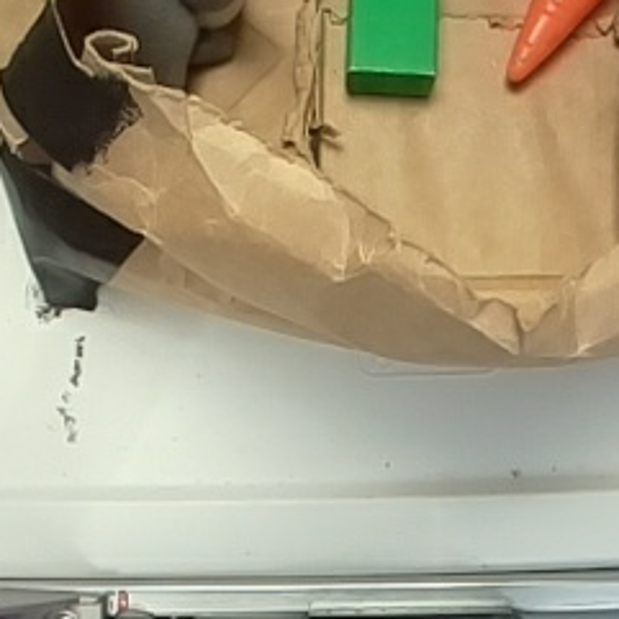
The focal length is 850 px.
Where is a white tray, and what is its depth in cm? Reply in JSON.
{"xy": [132, 440], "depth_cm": 29.1}
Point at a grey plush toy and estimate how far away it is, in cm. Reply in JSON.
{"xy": [175, 3], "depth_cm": 26.7}
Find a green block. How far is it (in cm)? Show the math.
Pixel: (389, 37)
Endpoints: (350, 3), (437, 3)
Apparent size = 437 - 350 = 87 px
Physical size ≈ 2.9 cm
Depth = focal length * physical size / apparent size = 850 * 2.9 / 87 = 28.3 cm
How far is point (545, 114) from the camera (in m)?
0.289
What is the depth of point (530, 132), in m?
0.289
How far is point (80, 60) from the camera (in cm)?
16.9
